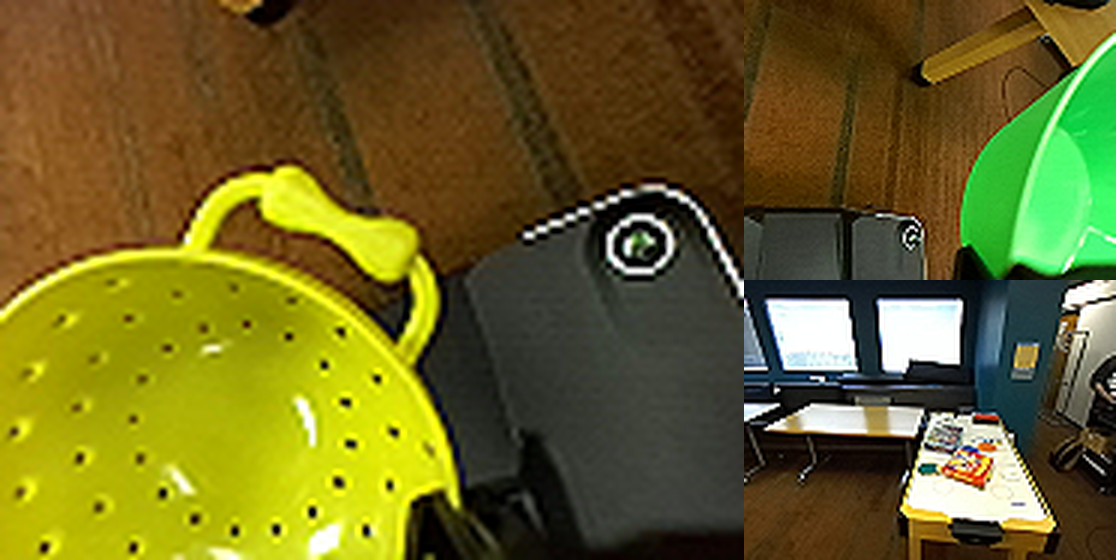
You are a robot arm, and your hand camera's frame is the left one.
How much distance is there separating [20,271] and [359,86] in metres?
1.392

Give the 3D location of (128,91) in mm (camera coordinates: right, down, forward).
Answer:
(-626, -482, 1380)

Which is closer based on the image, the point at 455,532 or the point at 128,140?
the point at 455,532

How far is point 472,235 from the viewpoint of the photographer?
0.851 meters

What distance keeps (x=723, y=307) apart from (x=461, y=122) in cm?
53.1

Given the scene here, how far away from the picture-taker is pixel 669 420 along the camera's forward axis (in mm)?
447

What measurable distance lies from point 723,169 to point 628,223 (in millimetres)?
310

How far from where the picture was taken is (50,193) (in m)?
1.625

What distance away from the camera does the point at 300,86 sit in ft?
3.421

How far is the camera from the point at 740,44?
2.176ft

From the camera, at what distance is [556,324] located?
500mm

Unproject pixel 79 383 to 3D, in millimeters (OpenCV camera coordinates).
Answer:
(-90, 32, 166)

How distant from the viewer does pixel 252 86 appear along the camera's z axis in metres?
1.115

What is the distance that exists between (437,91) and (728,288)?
0.585m

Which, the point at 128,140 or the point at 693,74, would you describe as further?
the point at 128,140

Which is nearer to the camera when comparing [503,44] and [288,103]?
[503,44]

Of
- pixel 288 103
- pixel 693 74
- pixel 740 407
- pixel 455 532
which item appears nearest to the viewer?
pixel 455 532

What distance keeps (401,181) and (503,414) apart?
501 millimetres

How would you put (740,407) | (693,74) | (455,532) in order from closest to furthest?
(455,532) → (740,407) → (693,74)

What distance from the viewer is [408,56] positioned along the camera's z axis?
915mm

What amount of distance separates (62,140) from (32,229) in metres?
0.320

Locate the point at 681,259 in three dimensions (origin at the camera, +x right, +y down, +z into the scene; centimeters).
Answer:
(25.6, -1.7, 44.4)

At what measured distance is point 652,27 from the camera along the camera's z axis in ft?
2.347
